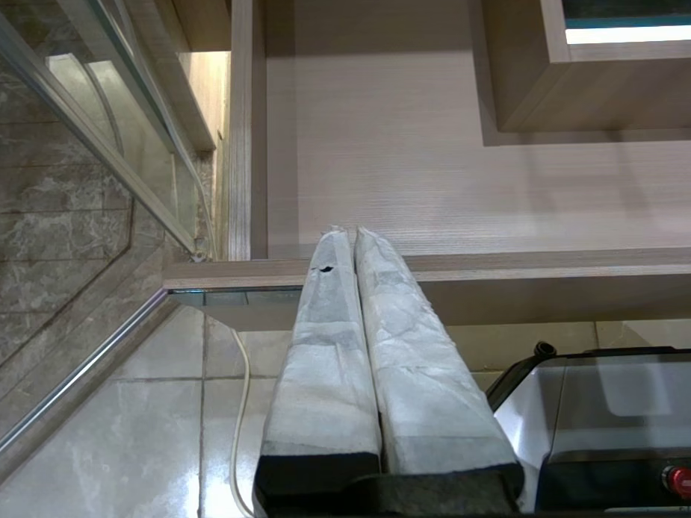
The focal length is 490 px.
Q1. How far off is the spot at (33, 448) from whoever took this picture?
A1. Looks like 58 centimetres.

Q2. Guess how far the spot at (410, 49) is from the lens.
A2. The spot at (410, 49) sits about 51 centimetres away.

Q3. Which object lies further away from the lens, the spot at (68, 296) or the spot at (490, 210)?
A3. The farther one is the spot at (68, 296).

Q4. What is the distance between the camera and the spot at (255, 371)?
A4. It's 63 centimetres away.

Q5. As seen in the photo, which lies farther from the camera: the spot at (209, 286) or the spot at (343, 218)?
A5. The spot at (343, 218) lies farther out.

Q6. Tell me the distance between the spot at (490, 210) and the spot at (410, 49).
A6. The distance is about 18 centimetres.

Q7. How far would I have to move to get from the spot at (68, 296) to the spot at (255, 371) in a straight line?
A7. Looks like 27 centimetres.

